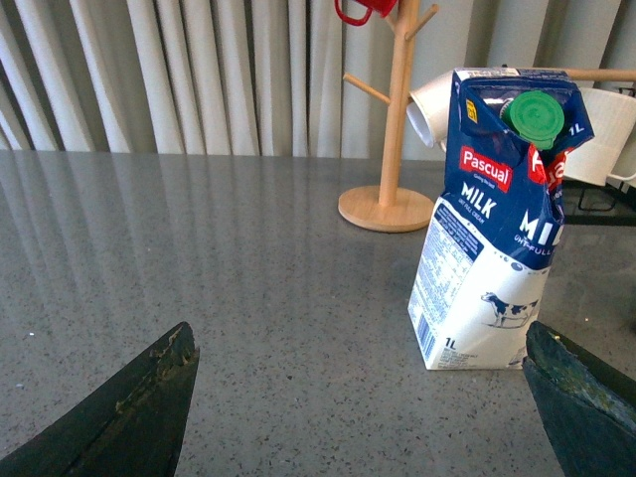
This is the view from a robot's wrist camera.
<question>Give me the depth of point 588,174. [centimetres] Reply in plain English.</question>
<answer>45.0 centimetres or so.</answer>
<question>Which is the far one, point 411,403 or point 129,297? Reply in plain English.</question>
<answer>Point 129,297 is deeper.</answer>
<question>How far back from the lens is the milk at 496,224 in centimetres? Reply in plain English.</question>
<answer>I'd say 23.3 centimetres.</answer>
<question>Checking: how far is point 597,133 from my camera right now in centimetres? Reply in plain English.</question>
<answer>Point 597,133 sits about 43.6 centimetres away.</answer>
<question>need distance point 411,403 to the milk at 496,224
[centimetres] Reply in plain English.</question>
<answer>That's roughly 13.1 centimetres.</answer>
